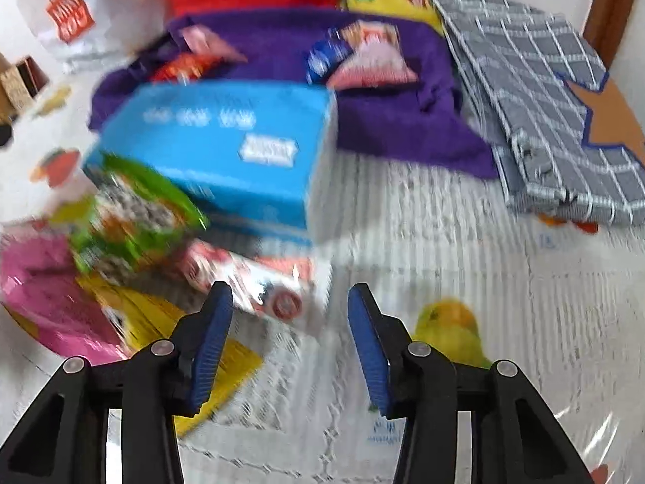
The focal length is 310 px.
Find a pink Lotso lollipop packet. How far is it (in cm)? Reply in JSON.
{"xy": [267, 291], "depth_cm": 14.1}
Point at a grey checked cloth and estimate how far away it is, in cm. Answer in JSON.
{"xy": [516, 53], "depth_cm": 25.3}
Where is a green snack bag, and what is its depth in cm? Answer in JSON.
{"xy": [138, 217], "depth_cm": 13.6}
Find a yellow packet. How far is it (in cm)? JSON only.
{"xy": [148, 319], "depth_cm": 12.1}
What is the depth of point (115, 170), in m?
0.145
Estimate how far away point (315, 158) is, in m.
0.147
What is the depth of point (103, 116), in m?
0.257
